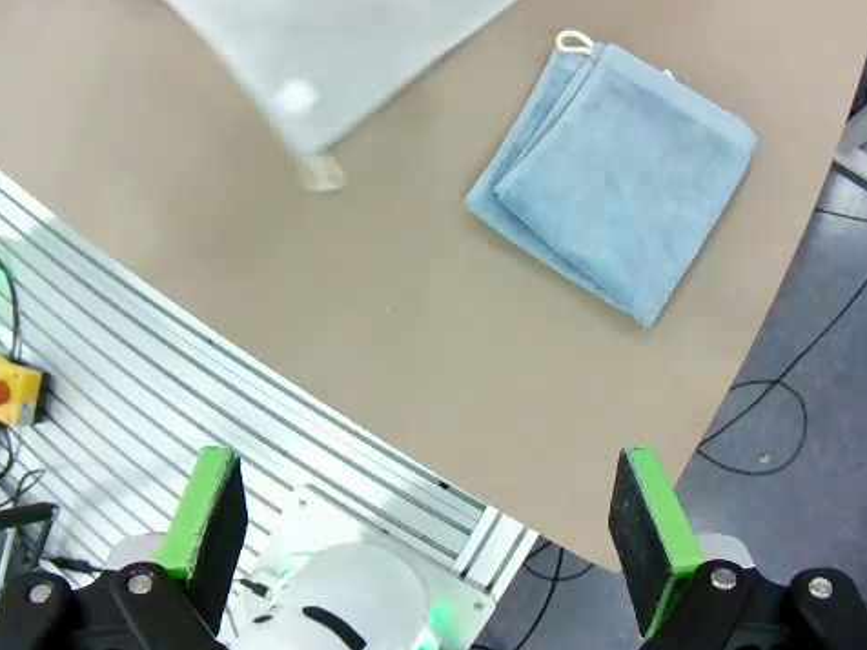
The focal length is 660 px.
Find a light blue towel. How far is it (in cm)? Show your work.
Position in the image: (618, 168)
Edges: (522, 117), (707, 233)
Apparent size = √((707 − 522)² + (233 − 117)²) = 218 px
True size ≈ 17.6 cm
Depth = focal length × true size / apparent size = 660 × 17.6 / 218 = 53.3 cm
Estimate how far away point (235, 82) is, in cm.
59.5
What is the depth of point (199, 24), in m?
0.61
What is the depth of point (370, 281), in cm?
54.5
